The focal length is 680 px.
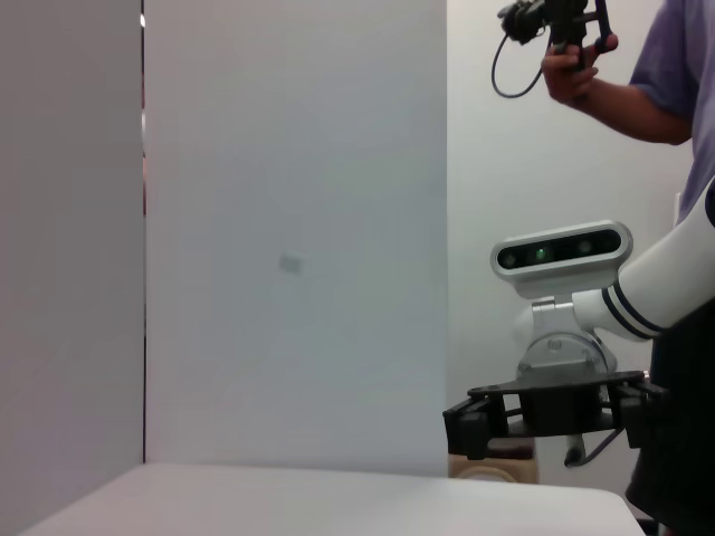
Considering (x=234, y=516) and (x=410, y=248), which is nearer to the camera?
(x=234, y=516)

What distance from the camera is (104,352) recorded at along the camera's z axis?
0.843 metres

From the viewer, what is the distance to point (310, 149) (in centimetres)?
89.9

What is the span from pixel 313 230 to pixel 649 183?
43.58 inches

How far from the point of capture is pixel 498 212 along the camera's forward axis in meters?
1.715

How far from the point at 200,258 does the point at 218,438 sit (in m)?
0.246

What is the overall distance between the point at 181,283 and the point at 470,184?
38.92 inches

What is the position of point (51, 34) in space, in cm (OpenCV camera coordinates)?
(-31.9, -25.4, 73.5)

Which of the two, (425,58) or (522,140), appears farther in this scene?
(522,140)

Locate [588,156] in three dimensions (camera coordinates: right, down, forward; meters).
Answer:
(0.586, -0.282, 1.687)

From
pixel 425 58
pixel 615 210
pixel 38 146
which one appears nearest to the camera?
pixel 38 146

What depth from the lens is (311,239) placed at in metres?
0.902

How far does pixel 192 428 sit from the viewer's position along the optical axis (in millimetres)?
933

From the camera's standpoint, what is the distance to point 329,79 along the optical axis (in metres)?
0.892

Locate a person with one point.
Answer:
(670, 78)

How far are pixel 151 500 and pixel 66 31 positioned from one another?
0.540m

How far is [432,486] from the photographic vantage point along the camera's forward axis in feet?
2.763

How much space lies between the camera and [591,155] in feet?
5.531
